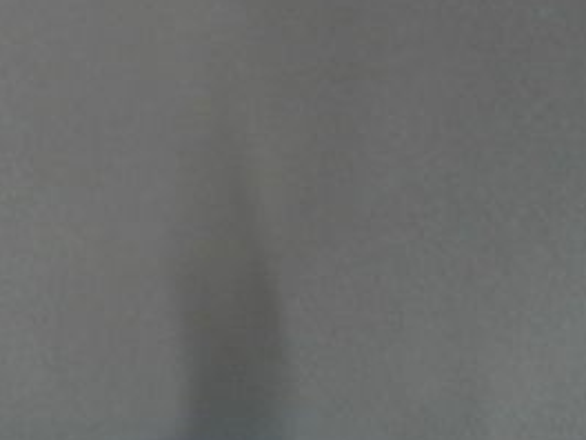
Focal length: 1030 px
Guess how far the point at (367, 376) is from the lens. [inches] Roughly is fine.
6 inches.
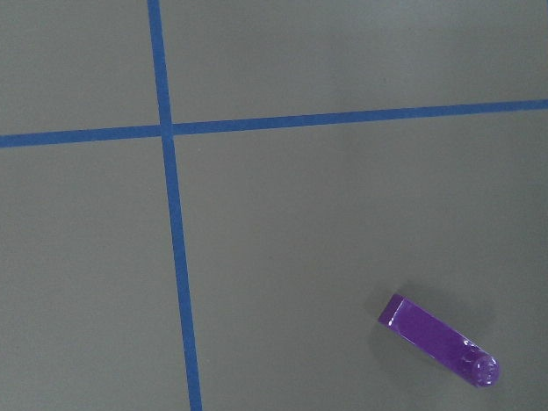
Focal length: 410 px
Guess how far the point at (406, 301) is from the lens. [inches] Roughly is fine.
15 inches.
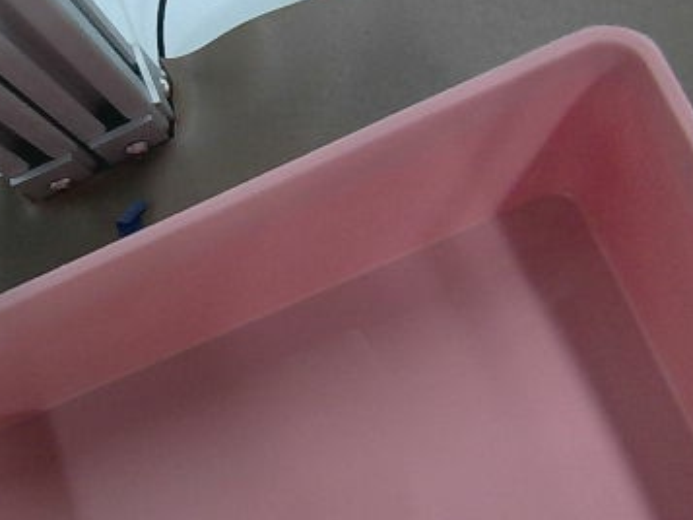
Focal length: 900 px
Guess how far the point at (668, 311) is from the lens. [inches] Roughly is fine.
11 inches.
